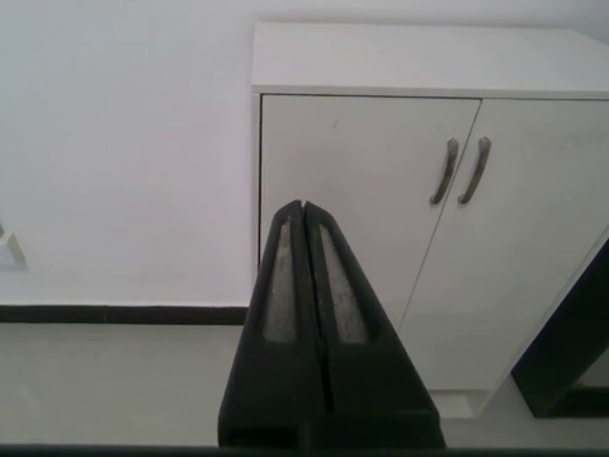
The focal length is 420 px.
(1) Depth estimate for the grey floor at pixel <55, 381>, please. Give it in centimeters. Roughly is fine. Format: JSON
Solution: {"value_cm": 99}
